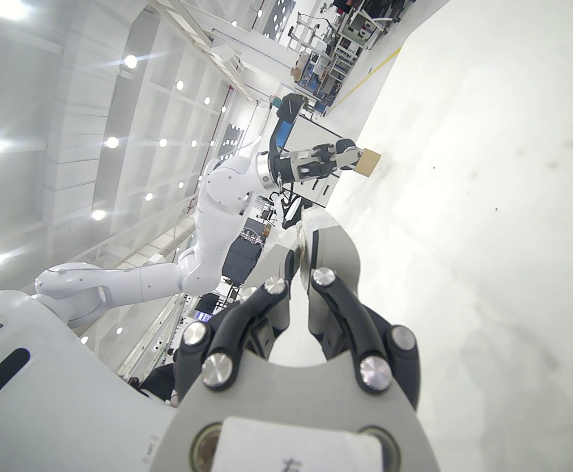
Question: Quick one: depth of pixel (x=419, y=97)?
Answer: 35.3 centimeters.

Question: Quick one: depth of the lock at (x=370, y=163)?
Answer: 39.7 centimeters.

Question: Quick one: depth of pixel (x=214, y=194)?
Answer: 39.7 centimeters.

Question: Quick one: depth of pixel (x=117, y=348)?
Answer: 458.5 centimeters.

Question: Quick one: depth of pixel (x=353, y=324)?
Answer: 6.9 centimeters.

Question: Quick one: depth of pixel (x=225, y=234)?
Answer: 46.1 centimeters.

